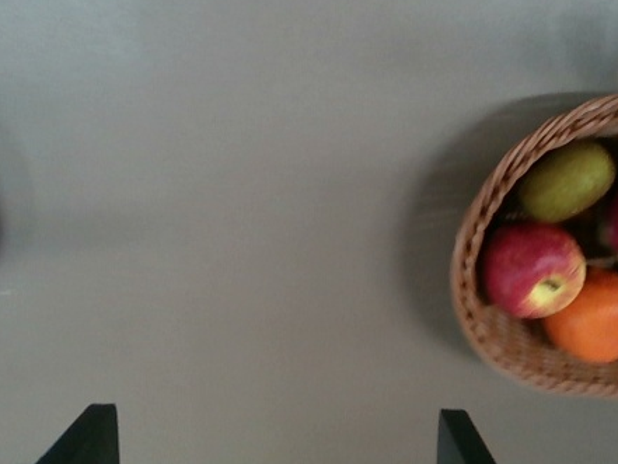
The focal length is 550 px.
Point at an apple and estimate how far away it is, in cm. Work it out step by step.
Position in the image: (534, 262)
Opposite edges: (482, 269), (585, 269)
Apparent span = 585 - 482 = 103 px
Actual span ≈ 7.1 cm
Distance from the camera = focal length * actual span / apparent span = 550 * 7.1 / 103 = 37.9 cm
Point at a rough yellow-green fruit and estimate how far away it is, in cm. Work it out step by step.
Position in the image: (578, 173)
Opposite edges: (549, 152), (583, 209)
Apparent span = sqrt((583 - 549)^2 + (209 - 152)^2) = 66 px
Actual span ≈ 4.6 cm
Distance from the camera = focal length * actual span / apparent span = 550 * 4.6 / 66 = 38.3 cm
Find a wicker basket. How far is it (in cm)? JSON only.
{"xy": [515, 346], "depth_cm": 44.3}
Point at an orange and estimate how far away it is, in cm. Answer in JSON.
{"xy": [599, 327], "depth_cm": 40.2}
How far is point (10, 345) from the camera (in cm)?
48.9
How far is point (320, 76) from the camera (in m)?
0.406
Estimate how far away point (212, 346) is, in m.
0.493
